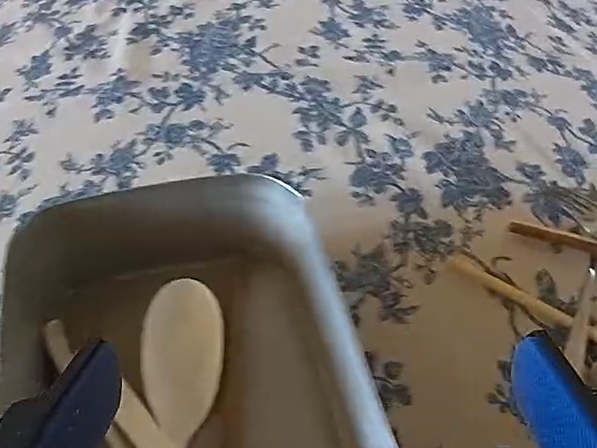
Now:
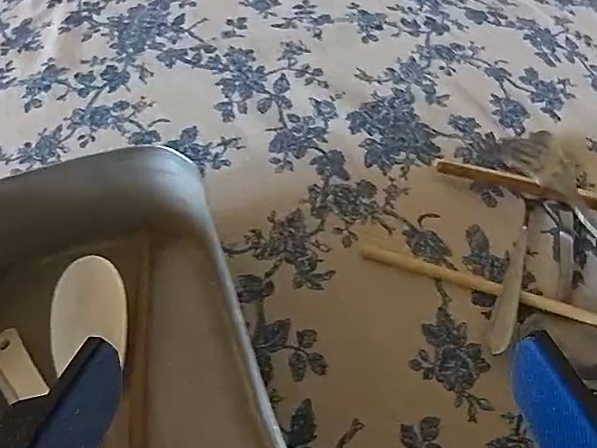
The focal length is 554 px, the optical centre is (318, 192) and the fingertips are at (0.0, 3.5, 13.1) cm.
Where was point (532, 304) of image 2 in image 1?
out of view
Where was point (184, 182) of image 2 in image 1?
[284, 213]
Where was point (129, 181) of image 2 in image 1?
[227, 208]
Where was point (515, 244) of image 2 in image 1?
[581, 290]
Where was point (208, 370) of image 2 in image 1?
[298, 395]
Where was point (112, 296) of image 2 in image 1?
[208, 320]
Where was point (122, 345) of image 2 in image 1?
[217, 368]
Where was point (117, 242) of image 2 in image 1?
[206, 265]
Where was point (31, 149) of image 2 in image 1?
[105, 161]
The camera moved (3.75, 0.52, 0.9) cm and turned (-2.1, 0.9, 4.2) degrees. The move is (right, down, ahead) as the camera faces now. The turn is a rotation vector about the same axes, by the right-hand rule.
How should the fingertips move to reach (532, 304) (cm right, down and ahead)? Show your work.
In image 1: out of view, so can't triangulate
Estimated depth ≈ 22.6 cm
Right of the camera ≈ 9.4 cm
Down from the camera ≈ 4.9 cm
Offset = (right, down, depth) - fingertips = (9.4, 4.9, 22.6) - (0.0, 3.5, 13.1) = (9.4, 1.4, 9.5) cm
Between the fingers? no
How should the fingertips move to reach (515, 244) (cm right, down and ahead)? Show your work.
In image 1: (581, 290)
Lens distortion: too large to triangulate
Estimated depth ≈ 24.8 cm
Right of the camera ≈ 9.3 cm
Down from the camera ≈ 2.5 cm
Offset = (right, down, depth) - fingertips = (9.3, 2.5, 24.8) - (0.0, 3.5, 13.1) = (9.3, -1.0, 11.7) cm
Between the fingers? no
